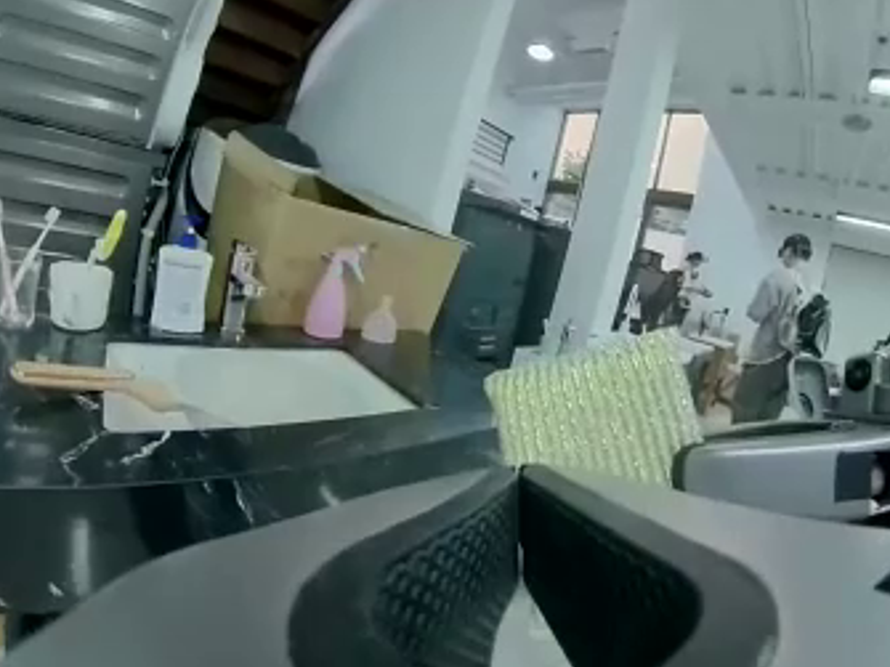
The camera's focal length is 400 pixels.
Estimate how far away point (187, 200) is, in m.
1.362
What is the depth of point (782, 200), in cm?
460.2
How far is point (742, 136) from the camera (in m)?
3.726
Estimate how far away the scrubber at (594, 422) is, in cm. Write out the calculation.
Physical span ≈ 8.5 cm
Edges: (499, 440), (693, 405)
Apparent span = √((693 − 499)² + (440 − 405)²) = 197 px
Distance from the camera = focal length × physical span / apparent span = 400 × 8.5 / 197 = 17.3 cm
